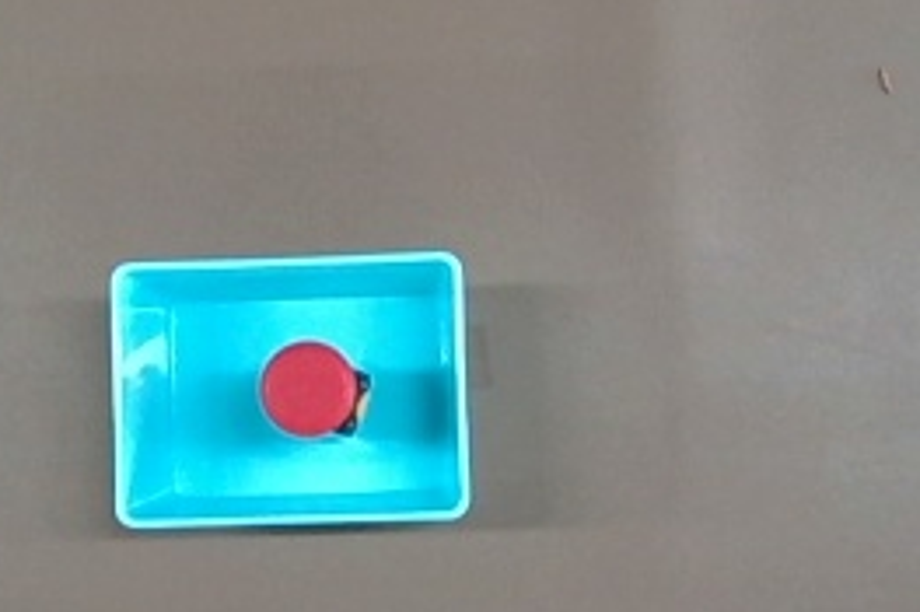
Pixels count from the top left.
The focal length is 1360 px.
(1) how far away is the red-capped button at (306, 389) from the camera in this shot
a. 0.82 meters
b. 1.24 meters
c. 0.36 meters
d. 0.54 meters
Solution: d.
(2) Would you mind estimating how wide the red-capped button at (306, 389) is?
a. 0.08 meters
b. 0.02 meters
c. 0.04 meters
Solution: c.
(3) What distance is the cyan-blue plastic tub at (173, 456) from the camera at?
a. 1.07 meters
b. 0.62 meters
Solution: b.
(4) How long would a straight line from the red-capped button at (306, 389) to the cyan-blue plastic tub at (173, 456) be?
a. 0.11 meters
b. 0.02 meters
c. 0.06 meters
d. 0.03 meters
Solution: a.
